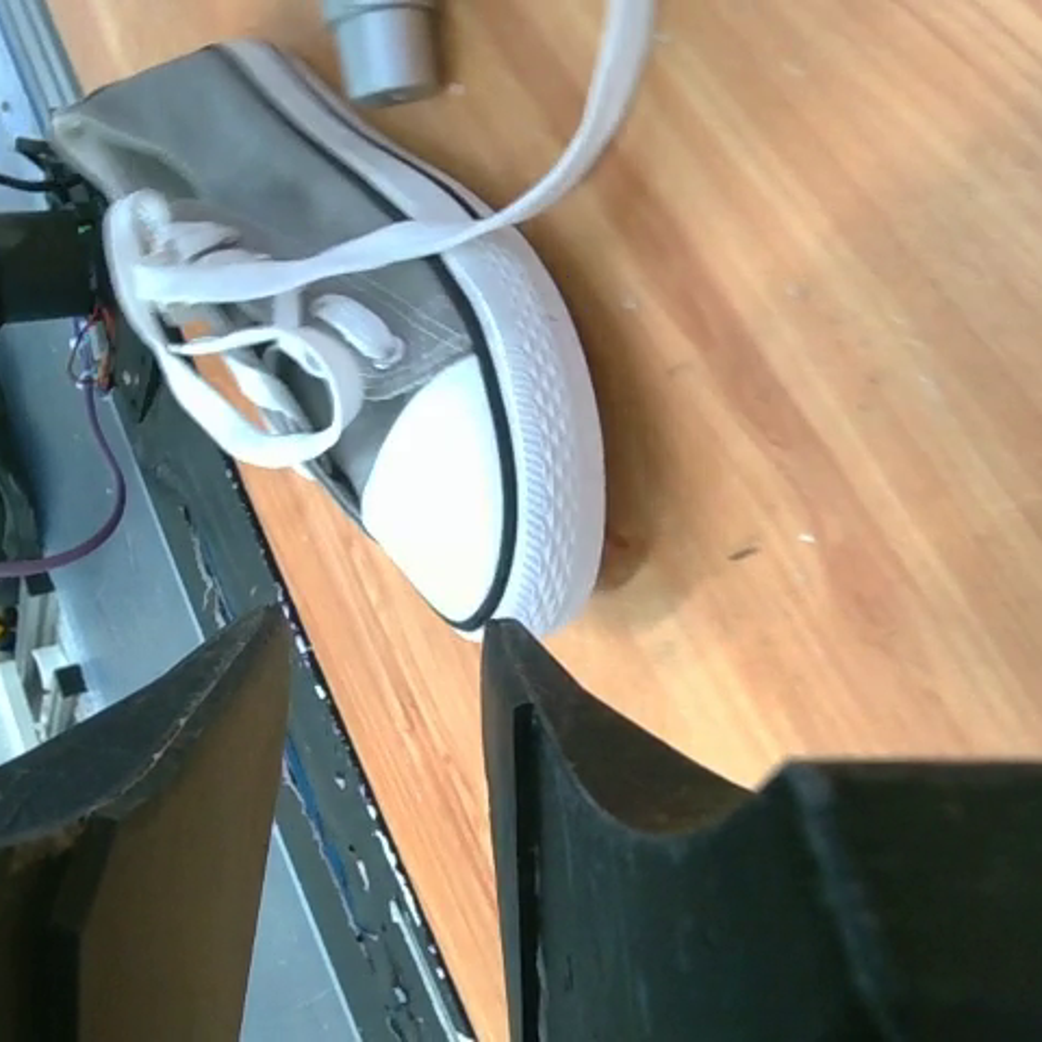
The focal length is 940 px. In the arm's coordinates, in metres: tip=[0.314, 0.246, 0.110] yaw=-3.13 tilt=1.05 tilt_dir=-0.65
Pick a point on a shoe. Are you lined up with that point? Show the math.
Shoe: at (315, 261)
Going straight down, the gripper lands at: (759, 514)
Offset right in the image ≈ -0.100 m
Offset up in the image ≈ 0.051 m
Image right, in the arm's axes = (cos(yaw), sin(yaw)) = (cos(-3.13), sin(-3.13)) = (-1.000, -0.012)
Image up, in the arm's axes = (-sin(yaw), cos(yaw)) = (0.012, -1.000)
Move = offset right · image right + offset up · image up = -0.100 · (-1.000, -0.012) + 0.051 · (0.012, -1.000) = (0.101, -0.050) m
New position = tip + move = (0.314, 0.246) + (0.101, -0.050) = (0.415, 0.196) m
Distance to move = √(0.101² + (-0.050)²) = 0.113 m
Lined up (within 0.02 m)? 0.113 ≥ 0.02, so no
